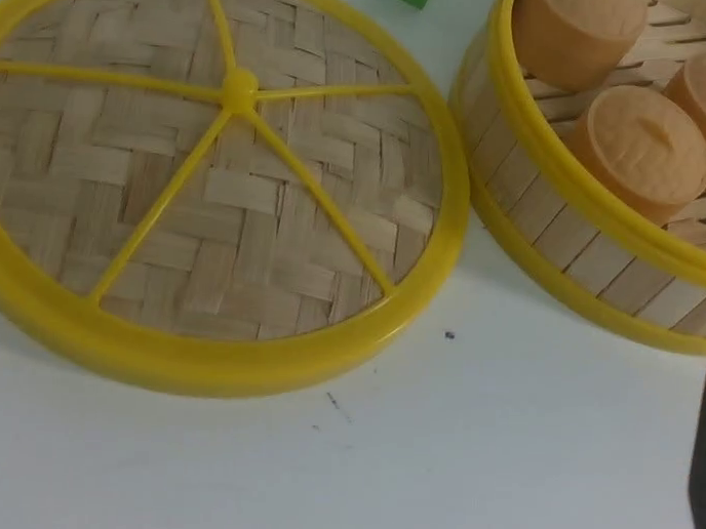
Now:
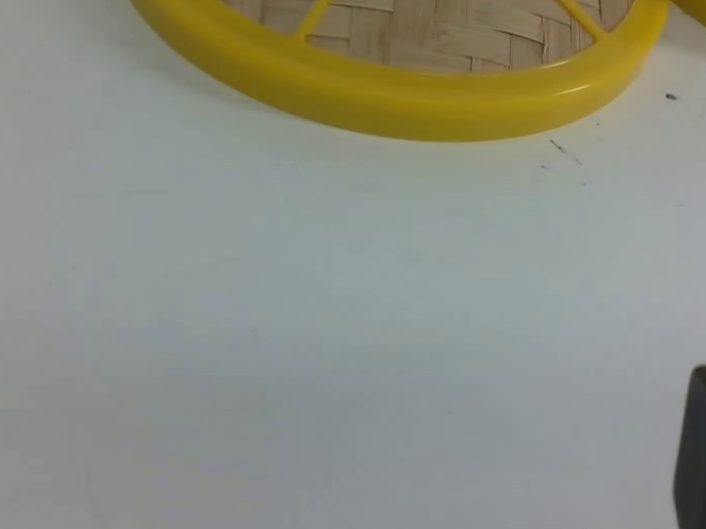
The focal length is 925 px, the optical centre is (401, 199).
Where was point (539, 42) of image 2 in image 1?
[328, 301]
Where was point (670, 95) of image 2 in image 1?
[449, 334]
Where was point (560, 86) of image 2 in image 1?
[338, 353]
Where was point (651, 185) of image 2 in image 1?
[406, 447]
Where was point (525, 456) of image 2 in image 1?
out of view
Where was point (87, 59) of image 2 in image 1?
out of view
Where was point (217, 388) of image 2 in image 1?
out of view
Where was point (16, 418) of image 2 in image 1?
out of view
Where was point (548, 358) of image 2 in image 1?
out of view
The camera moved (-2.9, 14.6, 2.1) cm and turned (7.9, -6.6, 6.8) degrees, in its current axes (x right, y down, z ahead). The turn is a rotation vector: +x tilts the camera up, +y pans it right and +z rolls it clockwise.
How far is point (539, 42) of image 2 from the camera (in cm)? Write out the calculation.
Same point in image 1: (328, 301)
Lens distortion: small
Without the rotation = (328, 301) rotated by (-7.9, 6.6, -6.8) degrees = (455, 434)
Parallax in y = 434 - 42 = 392 px
Pixels from centre = 434 - 199 = 235 px
Depth = (focal length * move down - pixels from centre * move ahead) / parallax = (925 * 14.6 - 235 * 2.1) / 392 = (13505 - 493.5) / 392 = 13011.5 / 392 = 33.2 cm
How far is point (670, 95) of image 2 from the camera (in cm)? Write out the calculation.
Same point in image 1: (449, 334)
Lens distortion: small
Without the rotation = (449, 334) rotated by (-7.9, 6.6, -6.8) degrees = (584, 457)
Parallax in y = 457 - 95 = 362 px
Pixels from centre = 457 - 199 = 258 px
Depth = (focal length * move down - pixels from centre * move ahead) / parallax = (925 * 14.6 - 258 * 2.1) / 362 = (13505 - 541.8) / 362 = 12963.2 / 362 = 35.8 cm
